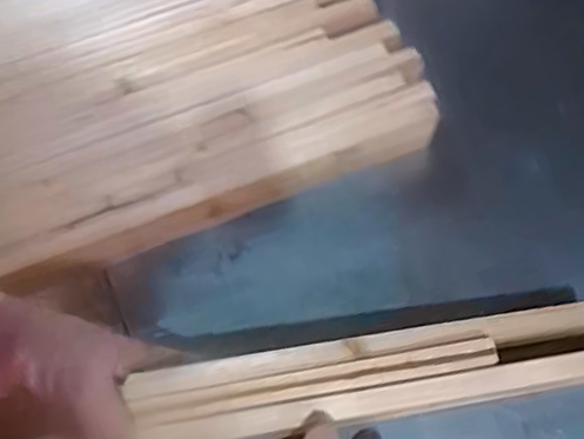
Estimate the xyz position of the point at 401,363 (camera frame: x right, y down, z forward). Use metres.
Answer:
(0.084, 0.110, 0.522)

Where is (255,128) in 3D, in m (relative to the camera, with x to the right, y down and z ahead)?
(-0.033, -0.083, 0.626)

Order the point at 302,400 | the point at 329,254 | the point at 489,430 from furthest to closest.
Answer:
the point at 329,254
the point at 489,430
the point at 302,400

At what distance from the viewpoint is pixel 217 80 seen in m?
0.65

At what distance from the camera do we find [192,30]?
667 millimetres

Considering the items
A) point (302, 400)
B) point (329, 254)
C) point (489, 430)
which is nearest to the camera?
point (302, 400)

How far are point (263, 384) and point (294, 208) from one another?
0.639 feet

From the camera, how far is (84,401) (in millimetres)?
515

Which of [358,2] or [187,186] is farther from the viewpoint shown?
[358,2]

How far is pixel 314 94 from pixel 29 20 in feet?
0.98

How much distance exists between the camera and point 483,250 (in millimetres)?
637

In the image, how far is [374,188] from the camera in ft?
2.17

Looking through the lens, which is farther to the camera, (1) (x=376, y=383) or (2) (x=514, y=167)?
(2) (x=514, y=167)

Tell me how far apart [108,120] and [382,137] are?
0.25 m

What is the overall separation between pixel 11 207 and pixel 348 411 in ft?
1.12

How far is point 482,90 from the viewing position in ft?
2.32

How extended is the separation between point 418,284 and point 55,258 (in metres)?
0.32

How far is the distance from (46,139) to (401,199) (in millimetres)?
336

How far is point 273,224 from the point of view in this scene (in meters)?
0.66

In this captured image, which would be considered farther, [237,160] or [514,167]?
[514,167]

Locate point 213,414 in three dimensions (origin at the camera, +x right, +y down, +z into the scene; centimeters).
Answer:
(-5.9, 14.6, 51.5)

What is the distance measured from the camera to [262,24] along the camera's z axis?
66.5cm

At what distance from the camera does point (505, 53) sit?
0.72 m
